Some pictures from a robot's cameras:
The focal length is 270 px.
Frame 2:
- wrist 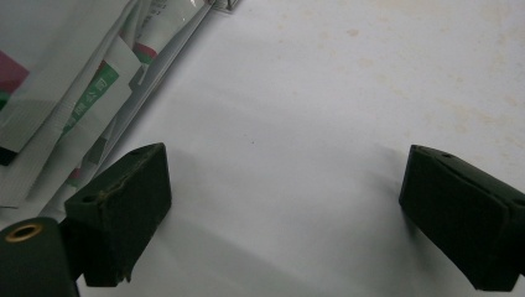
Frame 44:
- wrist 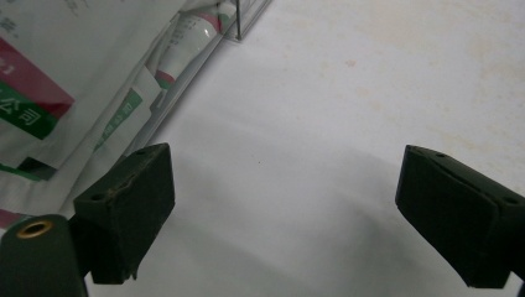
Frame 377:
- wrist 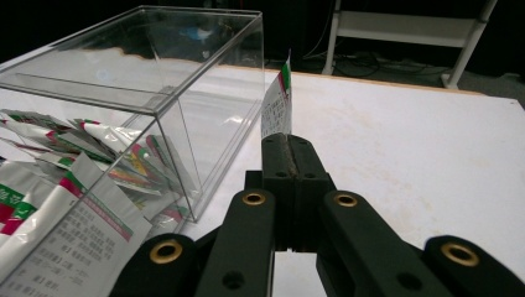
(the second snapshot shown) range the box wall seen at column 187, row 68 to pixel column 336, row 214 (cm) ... 9.8
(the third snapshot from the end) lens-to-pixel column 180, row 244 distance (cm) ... 9.5
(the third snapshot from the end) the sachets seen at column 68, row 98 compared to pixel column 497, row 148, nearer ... sachets seen at column 68, row 98
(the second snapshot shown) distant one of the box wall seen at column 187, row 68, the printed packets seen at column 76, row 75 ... box wall
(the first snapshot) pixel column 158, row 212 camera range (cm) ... 8.4
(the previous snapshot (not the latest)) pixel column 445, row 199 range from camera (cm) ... 7.3
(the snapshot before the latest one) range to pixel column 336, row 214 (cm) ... 11.2
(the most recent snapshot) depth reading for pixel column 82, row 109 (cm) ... 18.3
